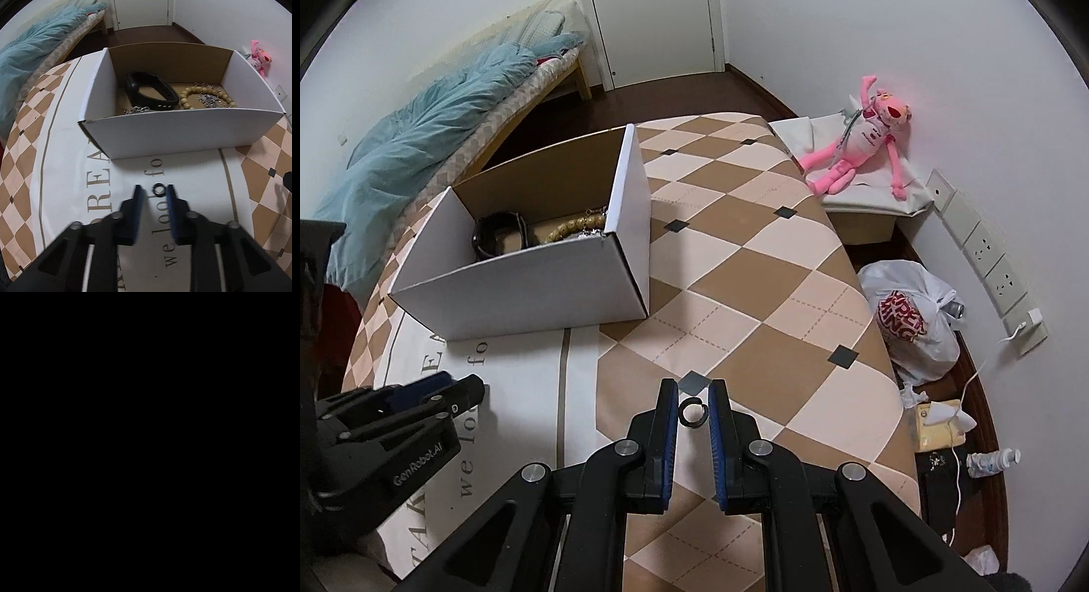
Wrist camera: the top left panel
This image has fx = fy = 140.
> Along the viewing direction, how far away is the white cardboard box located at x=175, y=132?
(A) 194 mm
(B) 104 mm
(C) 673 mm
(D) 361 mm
(B)
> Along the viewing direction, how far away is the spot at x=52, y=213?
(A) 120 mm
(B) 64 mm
(A)
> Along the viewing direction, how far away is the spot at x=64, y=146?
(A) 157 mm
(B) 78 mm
(A)
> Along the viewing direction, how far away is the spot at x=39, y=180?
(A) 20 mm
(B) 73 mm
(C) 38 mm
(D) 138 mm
(D)
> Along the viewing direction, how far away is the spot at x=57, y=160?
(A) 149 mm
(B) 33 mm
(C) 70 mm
(A)
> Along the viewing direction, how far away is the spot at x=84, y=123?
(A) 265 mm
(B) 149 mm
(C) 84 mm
(C)
